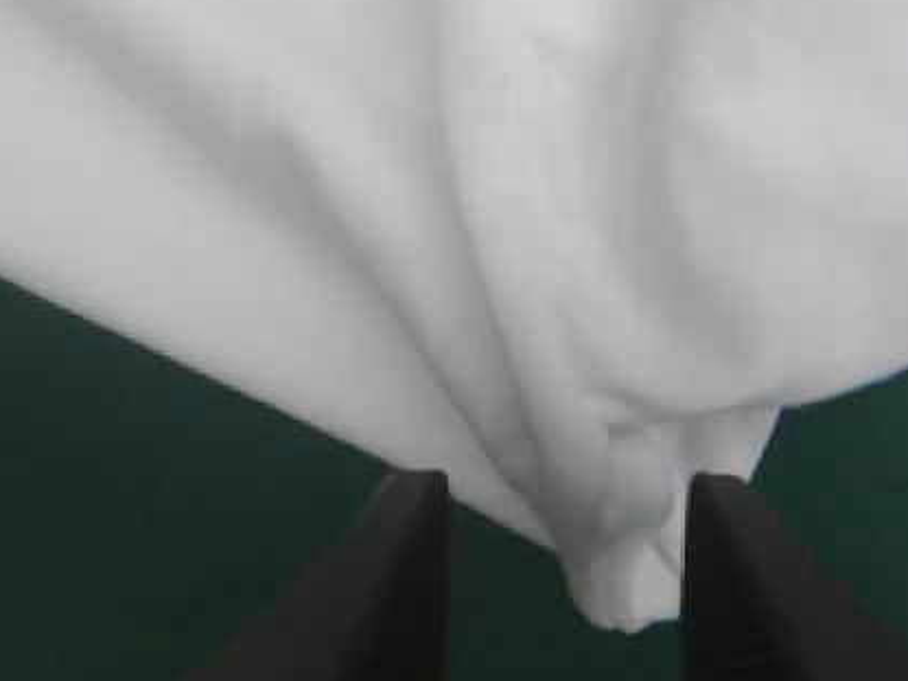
Operator: how much further does the gripper need to advance to be level with the T-shirt located at column 624, row 592
I need it in cm. Don't use digits.
Robot: five centimetres
Operator: Is the gripper pointing at the T-shirt located at column 624, row 592 tightly enough, meaning within 3 centimetres? Answer yes or no.
Robot: no
